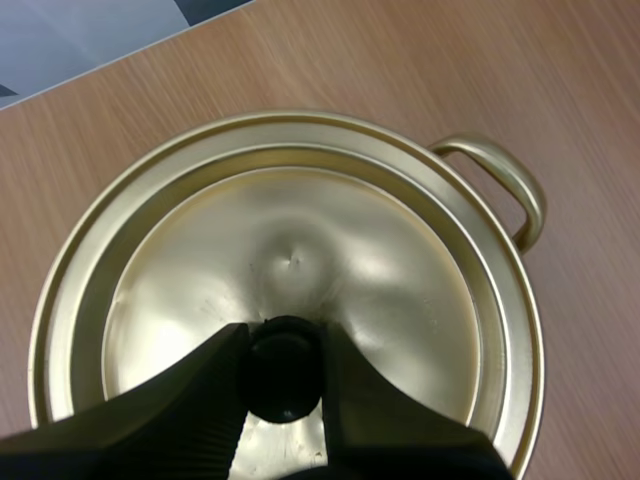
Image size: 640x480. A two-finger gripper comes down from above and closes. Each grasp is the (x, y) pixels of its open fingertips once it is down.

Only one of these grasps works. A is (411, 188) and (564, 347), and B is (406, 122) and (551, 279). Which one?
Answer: B

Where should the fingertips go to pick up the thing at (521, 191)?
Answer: [[459, 249], [497, 140]]

